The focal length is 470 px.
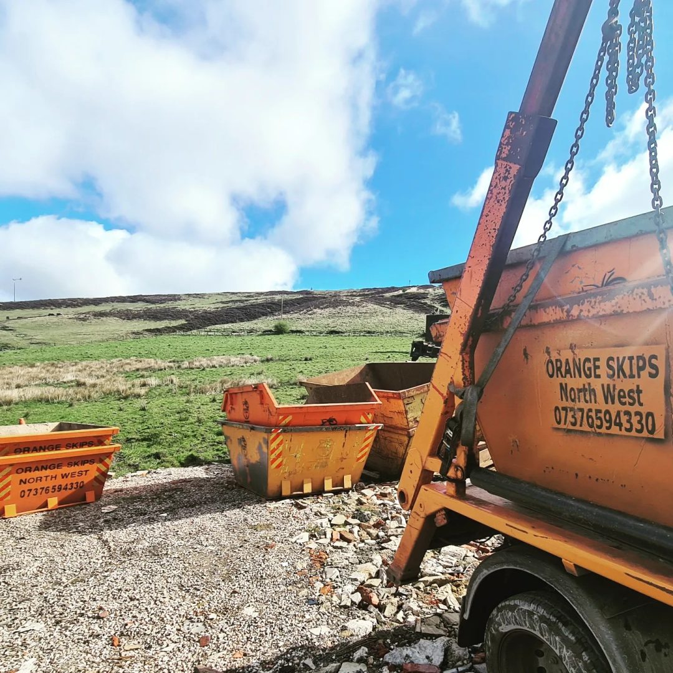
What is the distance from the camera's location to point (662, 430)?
187 centimetres

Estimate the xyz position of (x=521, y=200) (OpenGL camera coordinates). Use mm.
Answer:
(953, 700, -2396)

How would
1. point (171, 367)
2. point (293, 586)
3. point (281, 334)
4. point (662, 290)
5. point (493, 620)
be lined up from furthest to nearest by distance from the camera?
1. point (281, 334)
2. point (171, 367)
3. point (293, 586)
4. point (493, 620)
5. point (662, 290)

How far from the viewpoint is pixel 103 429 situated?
644 cm

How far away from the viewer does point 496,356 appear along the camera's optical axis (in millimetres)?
2391

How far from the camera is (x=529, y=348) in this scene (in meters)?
2.42

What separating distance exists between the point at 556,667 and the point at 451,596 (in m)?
1.78

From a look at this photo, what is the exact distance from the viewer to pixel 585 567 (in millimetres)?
1788

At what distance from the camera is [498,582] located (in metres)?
2.49

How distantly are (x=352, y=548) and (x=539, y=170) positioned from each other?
3.92m

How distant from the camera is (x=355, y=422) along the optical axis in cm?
634

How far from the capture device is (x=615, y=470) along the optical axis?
81.2 inches

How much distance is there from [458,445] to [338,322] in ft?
185

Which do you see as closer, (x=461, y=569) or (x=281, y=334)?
(x=461, y=569)

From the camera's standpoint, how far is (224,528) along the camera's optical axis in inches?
210

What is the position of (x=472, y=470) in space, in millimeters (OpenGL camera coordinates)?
(754, -747, -2592)

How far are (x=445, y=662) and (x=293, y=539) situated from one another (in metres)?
2.25

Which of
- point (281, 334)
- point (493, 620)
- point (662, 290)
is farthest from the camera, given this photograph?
point (281, 334)

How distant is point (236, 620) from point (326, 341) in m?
37.5

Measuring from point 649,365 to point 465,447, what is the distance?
100 cm

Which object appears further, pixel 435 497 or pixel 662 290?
pixel 435 497

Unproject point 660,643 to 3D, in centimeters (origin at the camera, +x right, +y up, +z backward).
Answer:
(121, -115, -174)

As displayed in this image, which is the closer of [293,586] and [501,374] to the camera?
[501,374]
